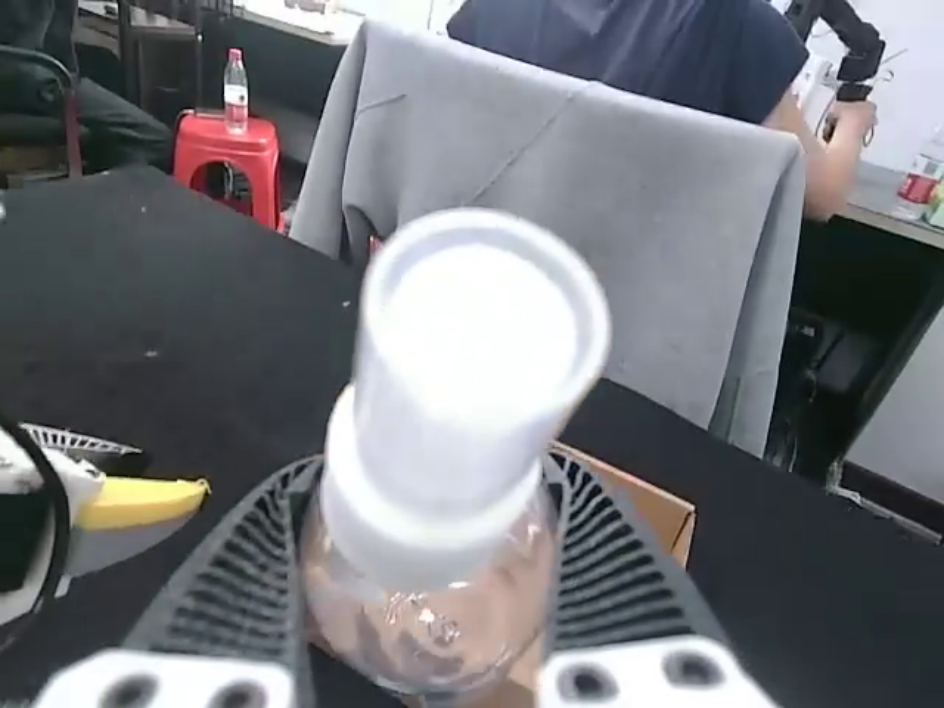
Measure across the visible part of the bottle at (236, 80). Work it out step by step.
Real span ≈ 24.0 cm
Opposite edges: (236, 49), (236, 133)
Apparent span = 133 - 49 = 84 px
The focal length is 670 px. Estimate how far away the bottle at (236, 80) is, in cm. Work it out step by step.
Distance from the camera = focal length * real span / apparent span = 670 * 24.0 / 84 = 191.4 cm
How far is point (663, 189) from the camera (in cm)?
59.7
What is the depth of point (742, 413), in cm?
66.9
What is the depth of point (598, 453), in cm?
45.0
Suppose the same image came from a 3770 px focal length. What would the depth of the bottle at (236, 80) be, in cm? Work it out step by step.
Distance from the camera = focal length * real span / apparent span = 3770 * 24.0 / 84 = 1077.1 cm
